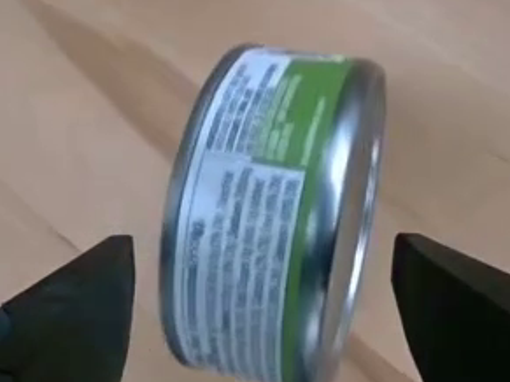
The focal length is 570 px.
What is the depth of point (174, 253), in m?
0.12
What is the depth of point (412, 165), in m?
0.18
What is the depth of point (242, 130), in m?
0.12
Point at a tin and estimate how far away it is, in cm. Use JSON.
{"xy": [274, 170], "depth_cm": 11.0}
